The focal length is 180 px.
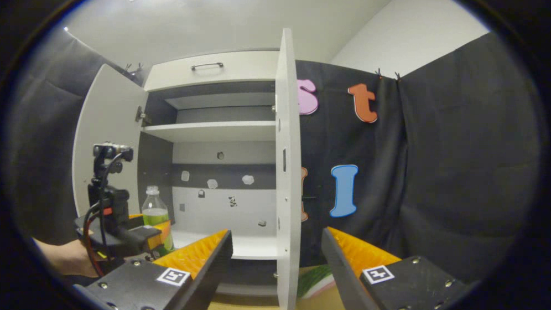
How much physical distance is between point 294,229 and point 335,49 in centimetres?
247.8

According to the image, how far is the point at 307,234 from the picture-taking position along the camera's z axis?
32.02 inches

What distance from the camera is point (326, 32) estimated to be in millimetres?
1550

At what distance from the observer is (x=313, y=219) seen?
0.821m

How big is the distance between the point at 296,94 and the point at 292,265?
282mm

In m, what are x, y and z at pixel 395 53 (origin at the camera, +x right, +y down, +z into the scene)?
(0.937, -0.908, 0.921)

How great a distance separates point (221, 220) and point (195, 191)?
0.183 m

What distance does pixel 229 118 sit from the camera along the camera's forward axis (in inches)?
29.43

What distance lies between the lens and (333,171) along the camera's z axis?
33.37 inches

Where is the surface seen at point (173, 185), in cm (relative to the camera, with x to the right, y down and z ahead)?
(-45.5, 15.1, 68.9)

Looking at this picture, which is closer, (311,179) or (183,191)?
(183,191)

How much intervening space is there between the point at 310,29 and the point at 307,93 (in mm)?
1444

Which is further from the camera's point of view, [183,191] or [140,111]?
[183,191]

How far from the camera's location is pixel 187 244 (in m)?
0.476

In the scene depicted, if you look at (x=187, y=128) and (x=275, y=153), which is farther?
(x=275, y=153)

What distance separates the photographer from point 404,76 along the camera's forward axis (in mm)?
860

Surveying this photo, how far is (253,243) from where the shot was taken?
0.559 meters

